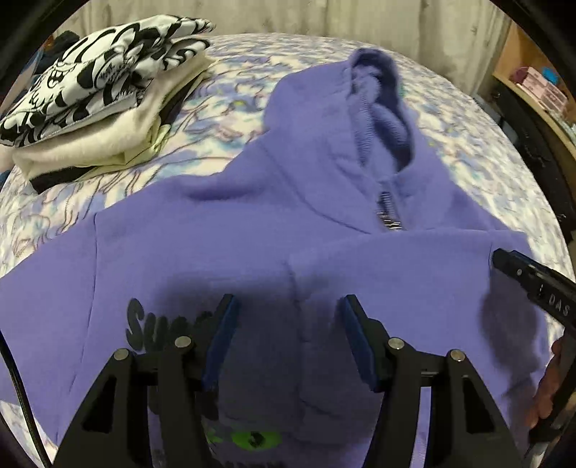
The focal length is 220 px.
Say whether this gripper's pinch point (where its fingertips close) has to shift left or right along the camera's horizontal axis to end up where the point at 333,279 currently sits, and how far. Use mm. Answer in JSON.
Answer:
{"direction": "right", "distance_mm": 27}

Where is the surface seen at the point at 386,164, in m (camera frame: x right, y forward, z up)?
(0.094, 0.184, 0.074)

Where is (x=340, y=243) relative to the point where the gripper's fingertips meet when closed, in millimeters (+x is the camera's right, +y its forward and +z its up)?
(33, 1, 35)

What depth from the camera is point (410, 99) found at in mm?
329

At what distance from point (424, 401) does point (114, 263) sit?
228 millimetres

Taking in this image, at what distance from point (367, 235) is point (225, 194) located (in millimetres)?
100

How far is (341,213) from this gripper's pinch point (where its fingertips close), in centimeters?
7.3

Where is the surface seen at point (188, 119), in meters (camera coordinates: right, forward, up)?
(-0.124, 0.231, 0.159)

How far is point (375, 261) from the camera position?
127mm

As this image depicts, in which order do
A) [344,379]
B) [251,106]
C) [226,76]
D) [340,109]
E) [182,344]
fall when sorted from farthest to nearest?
[226,76]
[251,106]
[340,109]
[344,379]
[182,344]

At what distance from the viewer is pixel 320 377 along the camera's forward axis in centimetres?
10.0

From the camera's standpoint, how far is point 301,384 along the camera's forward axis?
9.9 centimetres

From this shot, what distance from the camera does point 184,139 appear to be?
0.700 ft

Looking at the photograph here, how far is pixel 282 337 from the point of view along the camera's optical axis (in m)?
0.110

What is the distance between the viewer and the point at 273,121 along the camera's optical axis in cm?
18.2

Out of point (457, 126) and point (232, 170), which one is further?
point (457, 126)

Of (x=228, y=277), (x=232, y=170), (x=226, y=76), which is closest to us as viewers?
(x=228, y=277)

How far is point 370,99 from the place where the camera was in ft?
0.696

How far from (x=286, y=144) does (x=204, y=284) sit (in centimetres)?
12.3

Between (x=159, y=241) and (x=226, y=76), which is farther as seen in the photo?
(x=226, y=76)

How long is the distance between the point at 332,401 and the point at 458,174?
12.58 inches

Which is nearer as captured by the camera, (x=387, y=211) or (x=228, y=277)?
(x=228, y=277)

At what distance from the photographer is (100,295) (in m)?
0.109

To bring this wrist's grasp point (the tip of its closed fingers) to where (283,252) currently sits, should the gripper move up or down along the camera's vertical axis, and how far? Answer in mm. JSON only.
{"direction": "up", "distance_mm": 30}

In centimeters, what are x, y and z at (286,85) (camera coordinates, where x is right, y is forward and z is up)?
(0.0, 22.6, 19.9)

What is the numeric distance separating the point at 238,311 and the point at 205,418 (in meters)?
0.067

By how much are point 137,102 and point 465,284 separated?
1.085 feet
